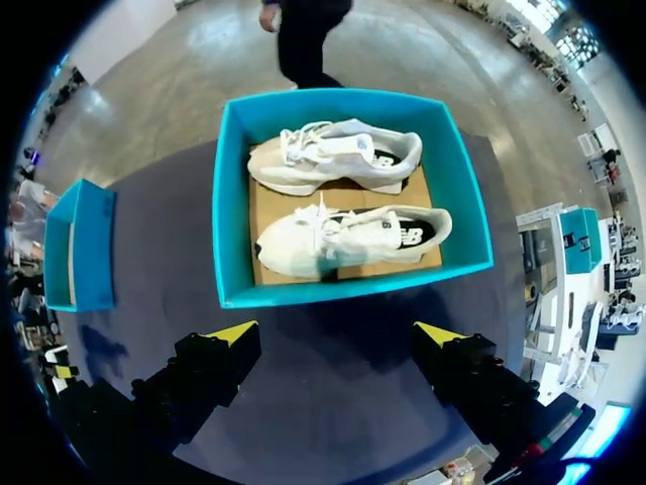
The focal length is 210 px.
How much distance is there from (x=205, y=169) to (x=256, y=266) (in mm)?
236

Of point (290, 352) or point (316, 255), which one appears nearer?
point (316, 255)

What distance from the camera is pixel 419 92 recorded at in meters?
1.434

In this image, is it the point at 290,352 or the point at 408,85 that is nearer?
the point at 290,352

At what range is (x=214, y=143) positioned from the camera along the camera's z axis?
364 mm

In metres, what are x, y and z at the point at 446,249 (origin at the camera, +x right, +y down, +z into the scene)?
(0.210, 0.001, 0.371)

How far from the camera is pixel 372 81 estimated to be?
138.4 cm

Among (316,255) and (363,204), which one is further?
(363,204)

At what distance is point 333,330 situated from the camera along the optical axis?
35.2 centimetres

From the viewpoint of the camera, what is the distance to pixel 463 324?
384 millimetres

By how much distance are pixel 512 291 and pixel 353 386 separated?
462 mm

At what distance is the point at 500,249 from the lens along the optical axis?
0.420m

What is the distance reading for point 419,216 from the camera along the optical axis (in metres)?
0.316

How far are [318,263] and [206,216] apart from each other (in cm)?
24.4

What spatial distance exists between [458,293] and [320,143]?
39.0 centimetres

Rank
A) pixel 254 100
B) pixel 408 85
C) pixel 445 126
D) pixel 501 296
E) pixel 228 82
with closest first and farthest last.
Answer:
pixel 254 100
pixel 445 126
pixel 501 296
pixel 228 82
pixel 408 85

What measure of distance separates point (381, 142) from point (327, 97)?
12.2 centimetres

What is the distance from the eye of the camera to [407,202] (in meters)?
0.393

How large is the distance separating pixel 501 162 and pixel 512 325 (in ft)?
6.034

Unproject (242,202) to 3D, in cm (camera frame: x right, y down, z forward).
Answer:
(-15.4, -7.4, 31.6)

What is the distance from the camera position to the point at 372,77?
1392 millimetres

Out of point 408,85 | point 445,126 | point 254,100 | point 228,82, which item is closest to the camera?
point 254,100

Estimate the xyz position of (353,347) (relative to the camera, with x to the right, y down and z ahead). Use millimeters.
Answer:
(30, 177, 353)
